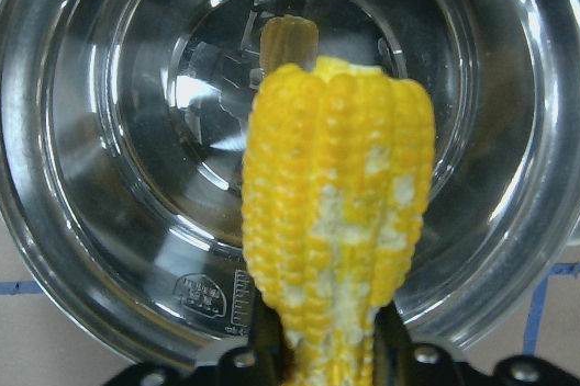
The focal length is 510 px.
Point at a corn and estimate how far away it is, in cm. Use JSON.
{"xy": [338, 160], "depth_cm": 12.4}
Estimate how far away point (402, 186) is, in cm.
12.9
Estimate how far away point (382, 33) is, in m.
0.280
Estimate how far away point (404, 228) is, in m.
0.133
